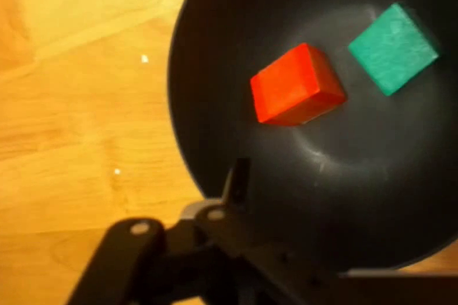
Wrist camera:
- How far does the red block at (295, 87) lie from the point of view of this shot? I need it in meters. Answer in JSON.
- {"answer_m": 0.228}
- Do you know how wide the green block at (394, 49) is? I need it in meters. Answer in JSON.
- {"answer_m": 0.034}
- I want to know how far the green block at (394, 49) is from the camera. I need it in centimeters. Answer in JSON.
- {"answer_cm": 22.1}
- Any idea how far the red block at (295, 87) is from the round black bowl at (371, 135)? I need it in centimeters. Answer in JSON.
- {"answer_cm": 5.8}
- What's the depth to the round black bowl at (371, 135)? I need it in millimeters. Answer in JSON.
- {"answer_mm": 254}
